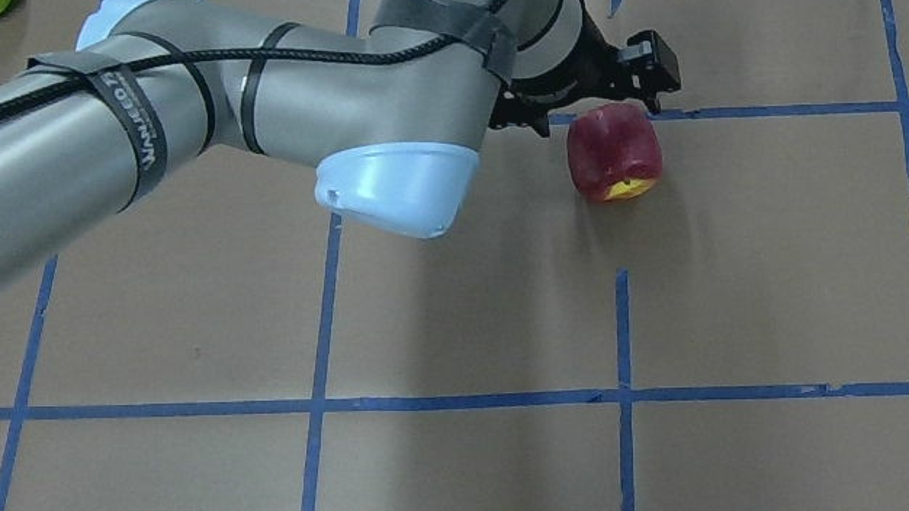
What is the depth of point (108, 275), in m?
0.849
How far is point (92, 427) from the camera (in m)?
0.798
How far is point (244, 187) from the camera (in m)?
0.874
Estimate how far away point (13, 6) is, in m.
0.956
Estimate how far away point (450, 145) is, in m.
0.516
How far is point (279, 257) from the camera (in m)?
0.847
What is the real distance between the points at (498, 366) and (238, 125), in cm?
34.6
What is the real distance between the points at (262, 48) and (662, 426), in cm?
42.8
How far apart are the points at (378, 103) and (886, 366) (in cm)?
47.2
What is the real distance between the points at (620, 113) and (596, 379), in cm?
20.9
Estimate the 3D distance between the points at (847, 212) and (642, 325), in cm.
19.4
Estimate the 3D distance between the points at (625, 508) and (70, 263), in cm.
50.8
